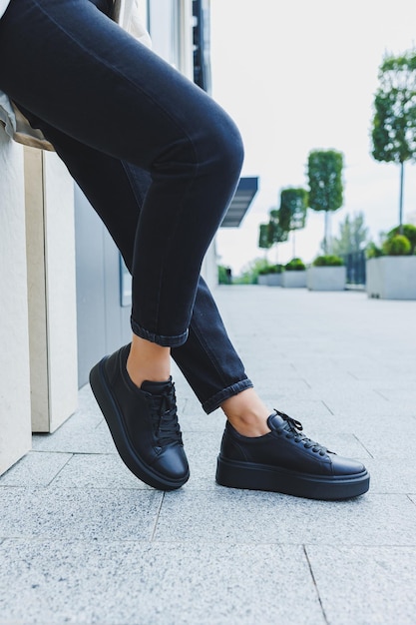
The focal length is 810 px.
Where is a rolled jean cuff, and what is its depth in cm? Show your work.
Location: (159, 337)
Endpoints: (132, 329), (184, 342)
Size in pixels = √((184 - 132)² + (342 - 329)²) = 54 px
True size ≈ 9.2 cm
Distance from the camera = focal length × true size / size in pixels = 810 × 9.2 / 54 = 138.0 cm
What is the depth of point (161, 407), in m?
1.51
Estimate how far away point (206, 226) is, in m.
1.34
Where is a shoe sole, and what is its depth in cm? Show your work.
Location: (289, 480)
Endpoints: (217, 472), (367, 488)
Size in pixels = √((367 - 217)² + (488 - 472)²) = 151 px
True size ≈ 29.0 cm
Distance from the camera = focal length × true size / size in pixels = 810 × 29.0 / 151 = 155.6 cm
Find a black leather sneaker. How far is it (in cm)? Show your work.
Location: (288, 464)
Endpoints: (220, 448), (368, 480)
Size in pixels = √((368 - 220)² + (480 - 448)²) = 151 px
True size ≈ 29.0 cm
Distance from the camera = focal length × true size / size in pixels = 810 × 29.0 / 151 = 155.6 cm
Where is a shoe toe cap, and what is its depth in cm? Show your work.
Location: (173, 463)
Endpoints: (164, 448), (185, 481)
Size in pixels = √((185 - 164)² + (481 - 448)²) = 39 px
True size ≈ 7.3 cm
Distance from the camera = focal length × true size / size in pixels = 810 × 7.3 / 39 = 151.6 cm
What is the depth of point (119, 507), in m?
1.51
